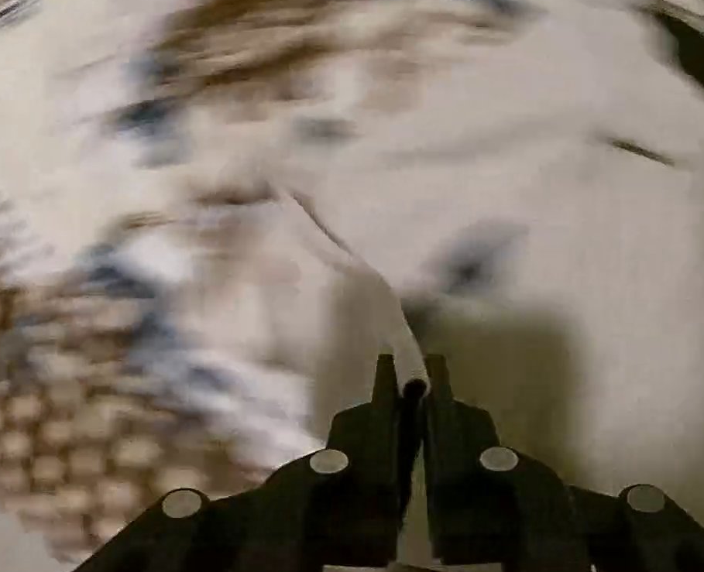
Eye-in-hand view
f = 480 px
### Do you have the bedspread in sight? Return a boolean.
True

